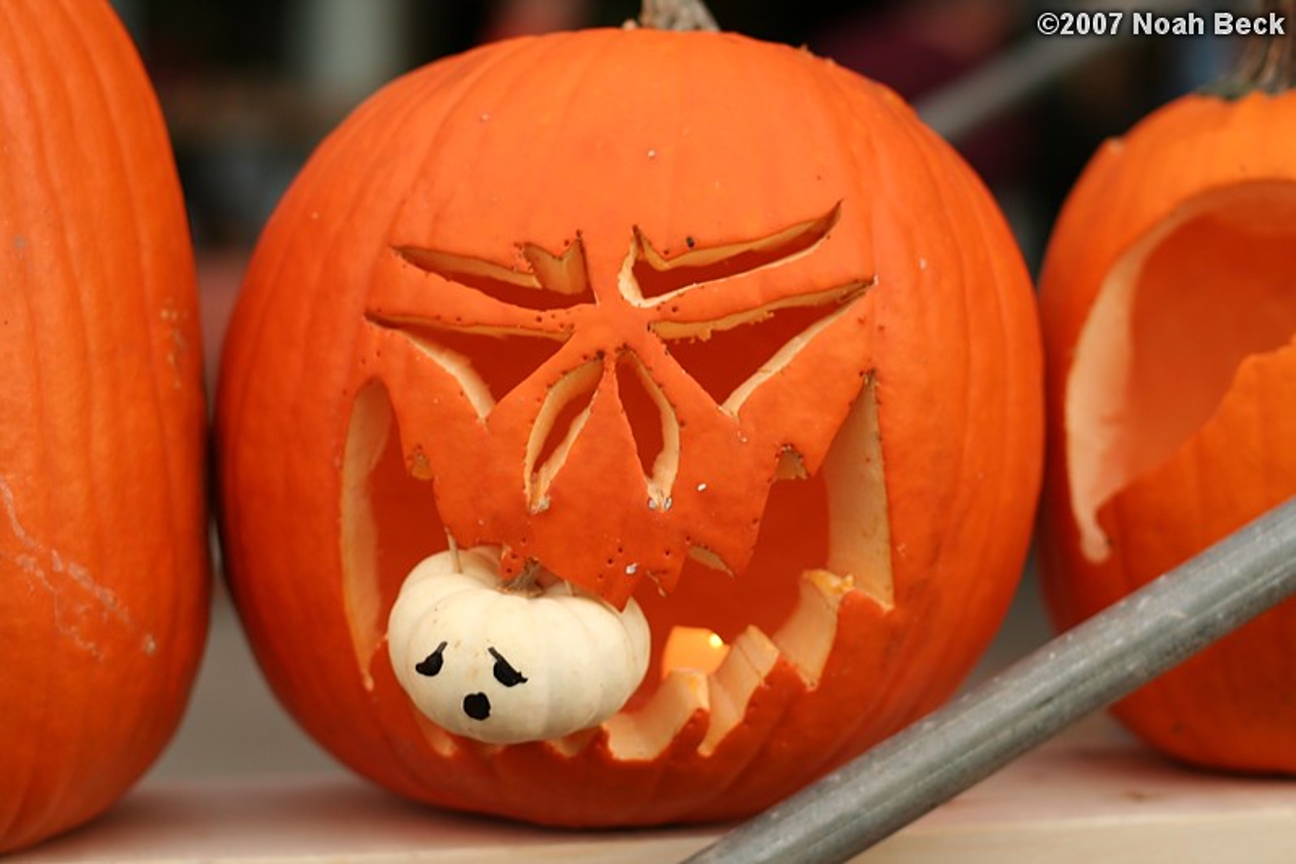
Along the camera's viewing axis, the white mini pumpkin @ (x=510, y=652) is 87.4 cm out.
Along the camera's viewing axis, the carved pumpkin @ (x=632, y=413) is 100.9 cm out.
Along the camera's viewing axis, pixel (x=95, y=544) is 92.7 cm out.
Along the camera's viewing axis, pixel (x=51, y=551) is 91.5 cm out.
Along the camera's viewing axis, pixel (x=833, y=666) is 94.4 cm out.
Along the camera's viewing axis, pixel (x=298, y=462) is 95.9 cm out.
